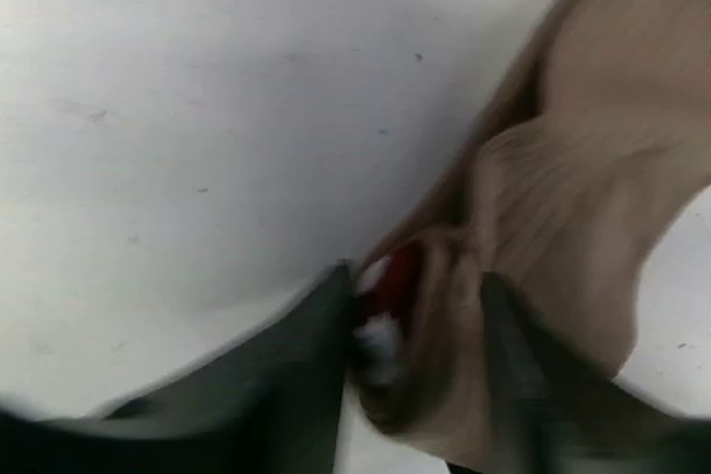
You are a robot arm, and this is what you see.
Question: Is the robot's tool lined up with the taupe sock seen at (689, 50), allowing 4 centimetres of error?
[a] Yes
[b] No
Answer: [b] No

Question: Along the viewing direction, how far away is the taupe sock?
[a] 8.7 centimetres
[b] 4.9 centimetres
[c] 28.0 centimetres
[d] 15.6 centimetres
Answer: [d] 15.6 centimetres

